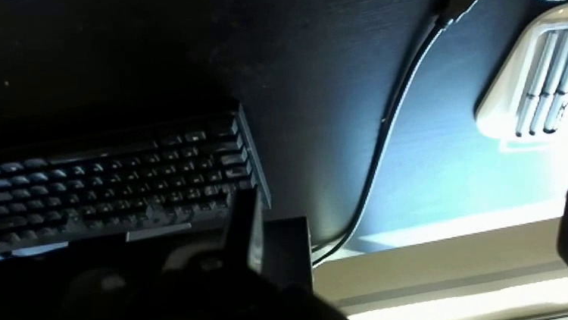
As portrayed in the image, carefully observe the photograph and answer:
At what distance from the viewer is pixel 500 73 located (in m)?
0.51

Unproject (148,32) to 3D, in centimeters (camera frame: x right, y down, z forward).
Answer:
(-11.2, -10.6, 46.8)

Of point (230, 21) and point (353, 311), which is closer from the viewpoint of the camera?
point (230, 21)

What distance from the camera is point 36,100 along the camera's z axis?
527 mm

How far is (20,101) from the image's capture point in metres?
0.53

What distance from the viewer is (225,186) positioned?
1.920ft

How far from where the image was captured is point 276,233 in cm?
54.7

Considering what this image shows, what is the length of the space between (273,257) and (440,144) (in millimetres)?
228

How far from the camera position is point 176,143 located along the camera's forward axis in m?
0.54

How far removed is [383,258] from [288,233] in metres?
0.33

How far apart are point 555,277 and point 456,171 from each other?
304 mm

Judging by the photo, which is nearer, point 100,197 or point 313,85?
point 313,85

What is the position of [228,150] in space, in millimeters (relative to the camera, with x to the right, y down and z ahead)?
(-54, -9, 548)

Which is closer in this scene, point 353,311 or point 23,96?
point 23,96

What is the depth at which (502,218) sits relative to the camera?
29.41 inches

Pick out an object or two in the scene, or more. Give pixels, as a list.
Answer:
- cable (394, 101)

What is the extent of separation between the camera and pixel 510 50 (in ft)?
1.65

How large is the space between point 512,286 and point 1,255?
699mm
